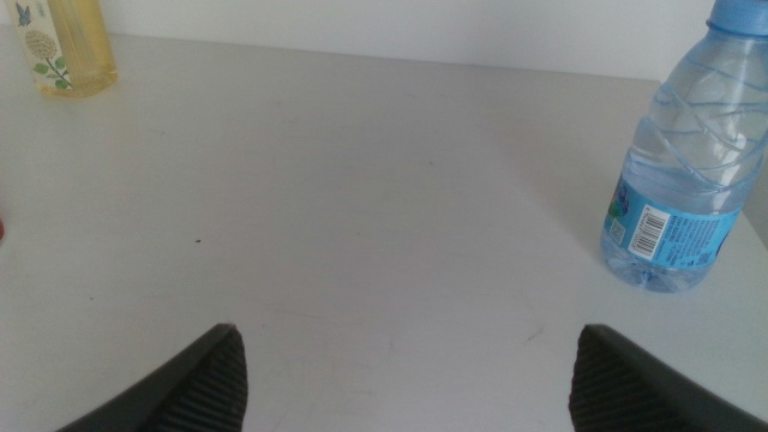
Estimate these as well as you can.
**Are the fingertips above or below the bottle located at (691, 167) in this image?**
Below.

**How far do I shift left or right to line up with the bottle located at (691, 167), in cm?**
15.2 centimetres right.

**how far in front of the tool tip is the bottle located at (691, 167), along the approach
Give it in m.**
About 0.174 metres.

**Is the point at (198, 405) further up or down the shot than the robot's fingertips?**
Down.

